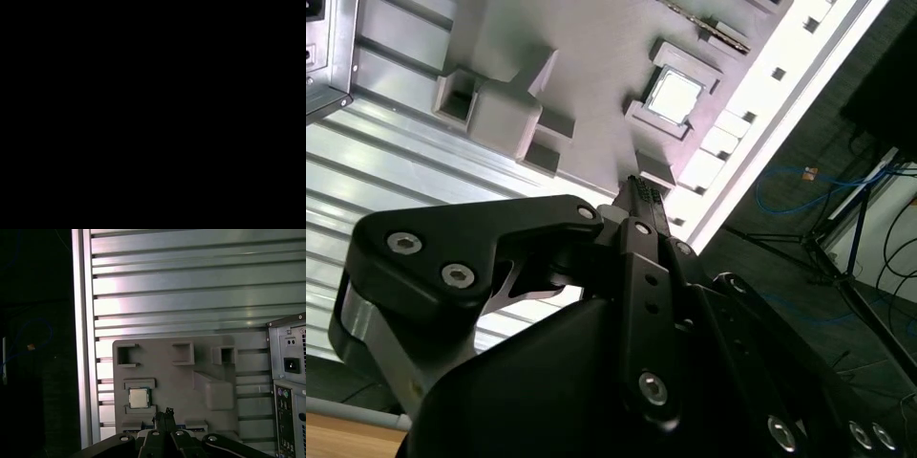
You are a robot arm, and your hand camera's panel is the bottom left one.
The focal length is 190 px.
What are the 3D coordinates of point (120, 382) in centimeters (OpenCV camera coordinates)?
(-5.7, 6.7, 34.4)

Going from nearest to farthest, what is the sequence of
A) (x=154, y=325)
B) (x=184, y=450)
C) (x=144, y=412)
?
(x=184, y=450) < (x=144, y=412) < (x=154, y=325)

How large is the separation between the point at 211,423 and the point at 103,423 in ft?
0.650

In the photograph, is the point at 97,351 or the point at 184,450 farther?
the point at 97,351

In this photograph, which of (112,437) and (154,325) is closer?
(112,437)

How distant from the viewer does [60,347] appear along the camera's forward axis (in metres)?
1.242

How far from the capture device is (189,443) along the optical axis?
9.9 centimetres

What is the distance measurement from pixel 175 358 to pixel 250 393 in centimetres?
15.0

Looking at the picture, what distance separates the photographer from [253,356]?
0.342 m

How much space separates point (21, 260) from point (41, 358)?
686mm

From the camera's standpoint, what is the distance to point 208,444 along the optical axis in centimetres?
10.3

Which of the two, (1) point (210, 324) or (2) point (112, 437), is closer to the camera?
(2) point (112, 437)

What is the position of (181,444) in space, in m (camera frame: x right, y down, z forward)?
(0.015, 0.052, 0.099)

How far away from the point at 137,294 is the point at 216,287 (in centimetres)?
14.8

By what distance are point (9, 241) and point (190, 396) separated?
163.0 cm

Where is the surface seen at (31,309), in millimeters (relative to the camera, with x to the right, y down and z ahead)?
(-813, -247, 1261)

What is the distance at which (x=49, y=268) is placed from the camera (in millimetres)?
1260

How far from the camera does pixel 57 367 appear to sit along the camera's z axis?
1.240 meters

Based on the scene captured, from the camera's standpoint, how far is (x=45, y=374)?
48.93 inches

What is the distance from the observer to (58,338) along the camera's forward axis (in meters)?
1.244

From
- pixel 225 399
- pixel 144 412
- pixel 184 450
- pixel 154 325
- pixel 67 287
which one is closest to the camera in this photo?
pixel 184 450

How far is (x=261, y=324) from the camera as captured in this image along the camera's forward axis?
34.3 cm

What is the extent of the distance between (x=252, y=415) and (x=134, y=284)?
0.323 meters
